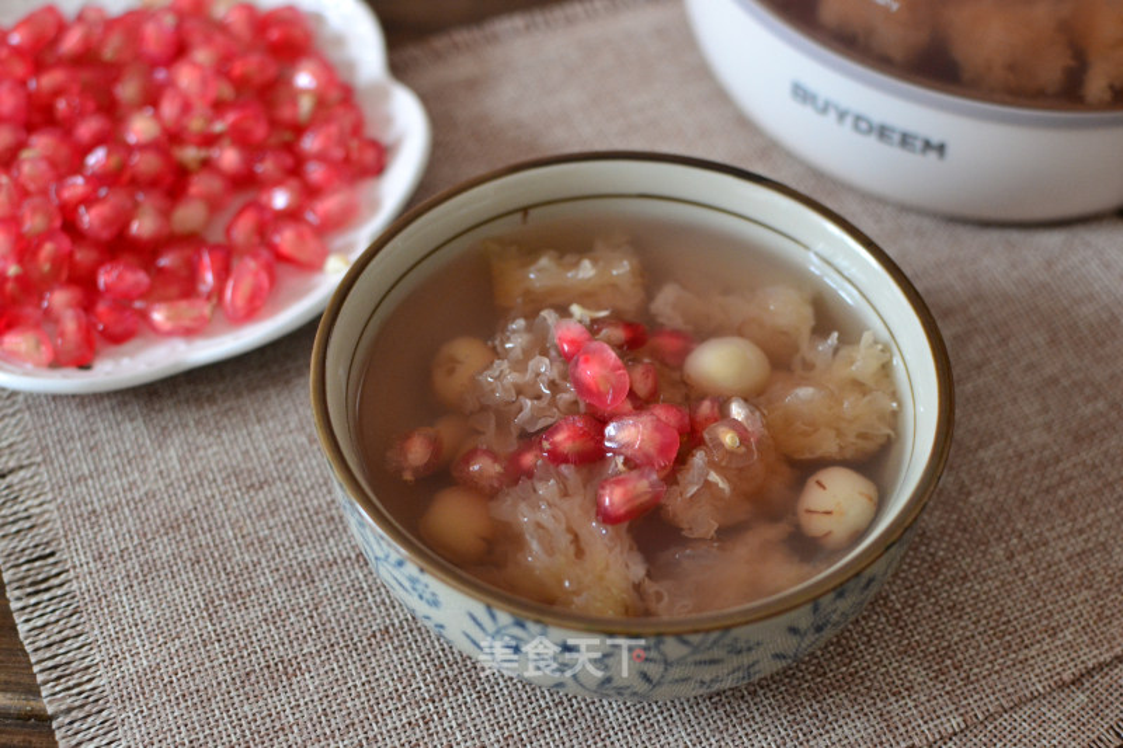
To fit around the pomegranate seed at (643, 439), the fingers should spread 9 millimeters.
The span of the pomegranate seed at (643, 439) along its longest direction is 13 millimeters.
